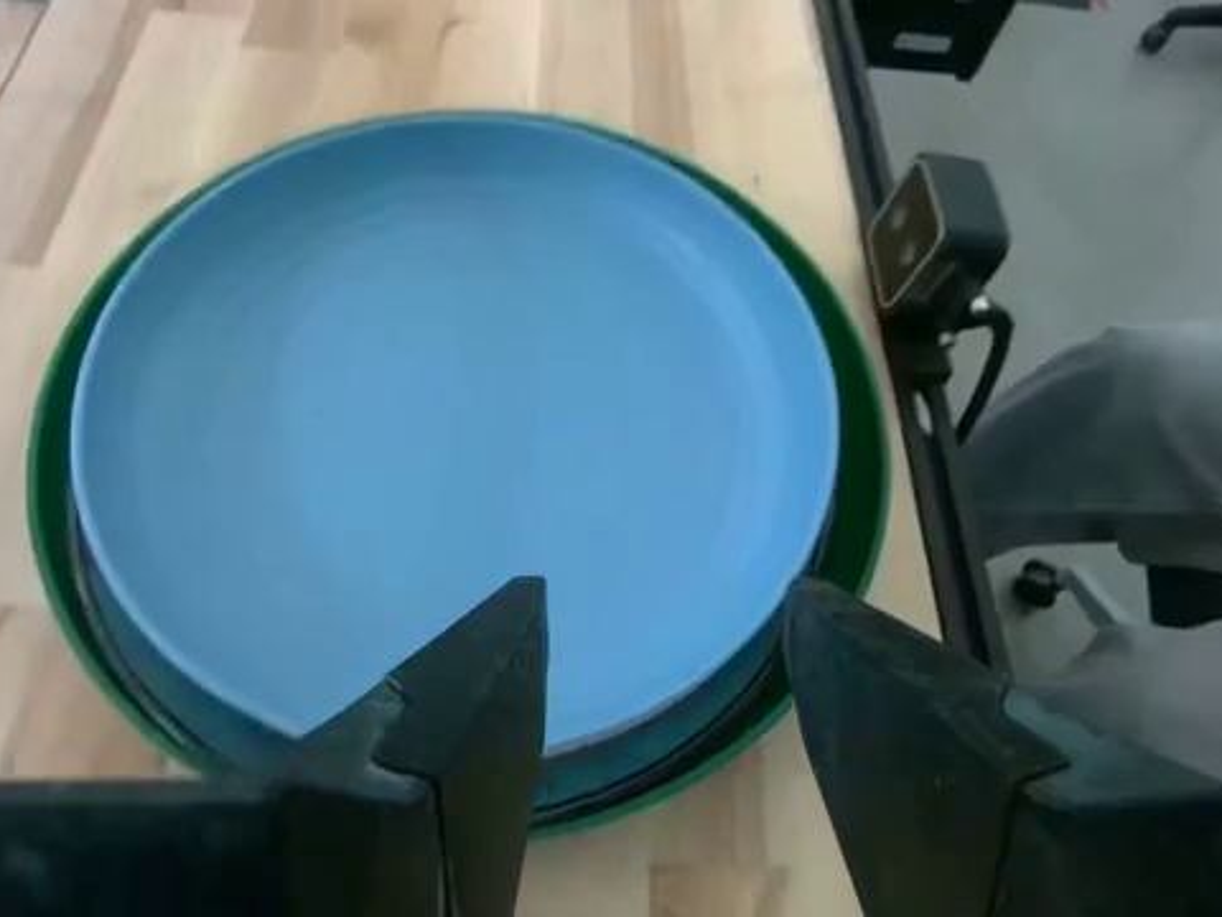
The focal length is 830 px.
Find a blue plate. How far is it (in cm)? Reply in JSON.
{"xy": [454, 373], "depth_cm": 24.9}
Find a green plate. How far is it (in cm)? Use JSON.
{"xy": [851, 546], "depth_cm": 23.7}
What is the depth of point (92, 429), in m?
0.201
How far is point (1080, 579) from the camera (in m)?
1.105
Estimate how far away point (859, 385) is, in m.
0.262
